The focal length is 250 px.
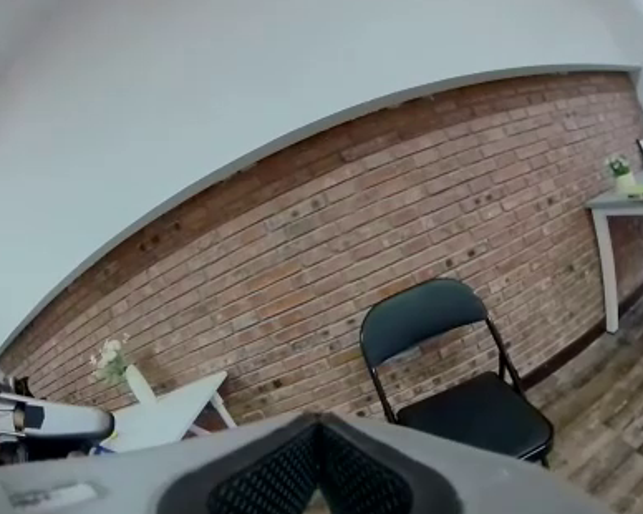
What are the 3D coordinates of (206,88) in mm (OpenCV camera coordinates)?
(-398, -600, 776)

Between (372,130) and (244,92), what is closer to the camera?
(244,92)

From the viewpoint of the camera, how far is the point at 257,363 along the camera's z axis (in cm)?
95.6

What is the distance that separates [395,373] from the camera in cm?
95.7

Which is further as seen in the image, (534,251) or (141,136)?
(534,251)

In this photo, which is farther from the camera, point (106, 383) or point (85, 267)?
point (106, 383)

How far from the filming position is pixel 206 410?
92.3 centimetres

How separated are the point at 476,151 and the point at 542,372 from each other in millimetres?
1116

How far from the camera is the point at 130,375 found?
830 mm

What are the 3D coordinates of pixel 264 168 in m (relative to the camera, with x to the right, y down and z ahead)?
(-0.212, -0.335, 0.925)

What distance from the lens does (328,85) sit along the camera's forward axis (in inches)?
30.67

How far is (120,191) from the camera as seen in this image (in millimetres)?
789

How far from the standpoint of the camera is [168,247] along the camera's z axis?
0.939 m

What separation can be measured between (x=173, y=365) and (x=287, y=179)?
0.926m

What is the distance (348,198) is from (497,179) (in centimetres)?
64.2

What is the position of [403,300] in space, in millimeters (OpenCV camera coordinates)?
(278, 145, 822)

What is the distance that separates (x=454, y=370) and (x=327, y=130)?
1.117 m

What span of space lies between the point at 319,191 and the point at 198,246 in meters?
0.512

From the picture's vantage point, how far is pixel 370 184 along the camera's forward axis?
0.929 m

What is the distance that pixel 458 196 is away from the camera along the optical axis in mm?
930

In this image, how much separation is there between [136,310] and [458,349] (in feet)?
4.622
